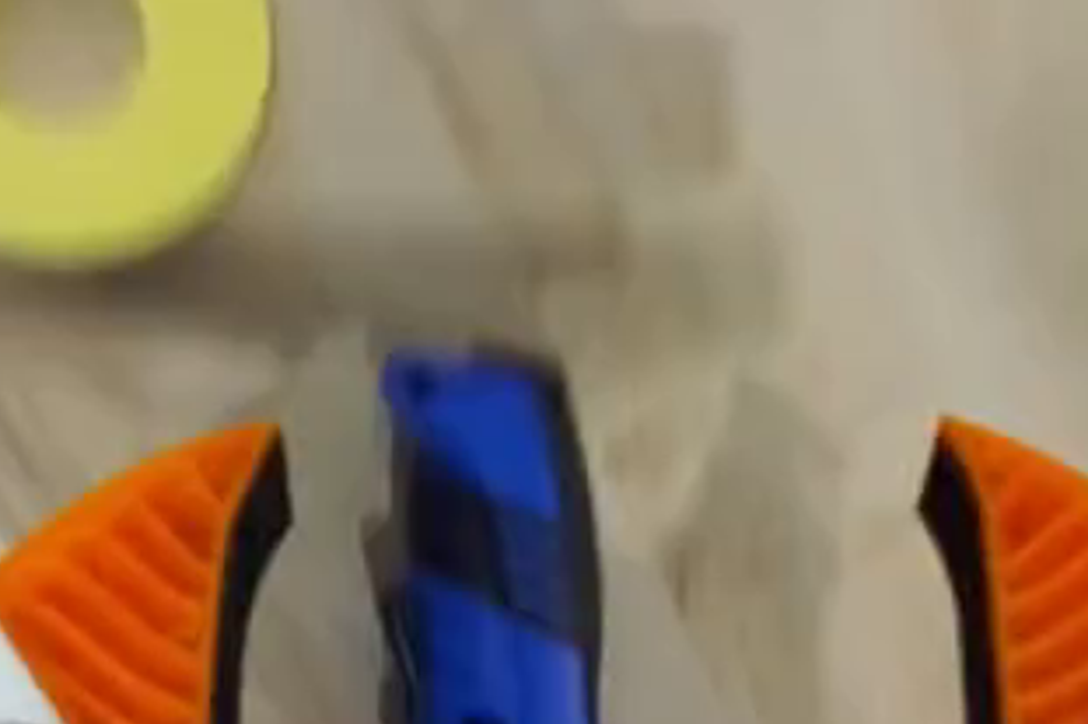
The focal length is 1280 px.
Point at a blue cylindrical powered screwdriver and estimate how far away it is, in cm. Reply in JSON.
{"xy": [495, 540], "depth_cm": 29.5}
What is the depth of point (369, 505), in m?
0.323
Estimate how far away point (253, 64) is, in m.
0.279
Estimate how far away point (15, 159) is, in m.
0.271
